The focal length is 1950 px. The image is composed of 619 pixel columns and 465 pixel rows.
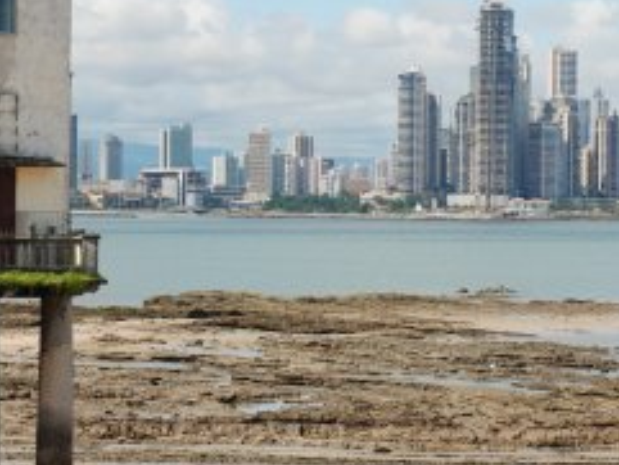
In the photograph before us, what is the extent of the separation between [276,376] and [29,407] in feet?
51.2

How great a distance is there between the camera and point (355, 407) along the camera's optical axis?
208ft

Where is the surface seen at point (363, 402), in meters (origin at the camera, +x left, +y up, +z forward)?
(-1.82, -5.68, 65.49)

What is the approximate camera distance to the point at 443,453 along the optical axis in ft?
176

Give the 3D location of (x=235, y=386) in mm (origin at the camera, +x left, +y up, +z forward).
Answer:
(2663, -5533, 70417)

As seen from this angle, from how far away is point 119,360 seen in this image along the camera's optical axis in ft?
262

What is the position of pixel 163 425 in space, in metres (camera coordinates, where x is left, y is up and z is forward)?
(4.29, -5.65, 57.73)

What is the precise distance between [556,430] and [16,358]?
90.2 feet

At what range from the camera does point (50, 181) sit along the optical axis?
33.7 m

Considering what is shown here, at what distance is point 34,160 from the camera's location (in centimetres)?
3315

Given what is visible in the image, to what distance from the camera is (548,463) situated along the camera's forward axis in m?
51.7

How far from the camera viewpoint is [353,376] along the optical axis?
2975 inches

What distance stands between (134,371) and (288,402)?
10.4 m

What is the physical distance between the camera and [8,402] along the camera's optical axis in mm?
61782

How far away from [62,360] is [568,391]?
130 ft

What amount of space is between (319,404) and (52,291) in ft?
109

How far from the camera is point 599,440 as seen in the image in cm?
5578

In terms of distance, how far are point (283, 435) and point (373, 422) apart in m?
3.69
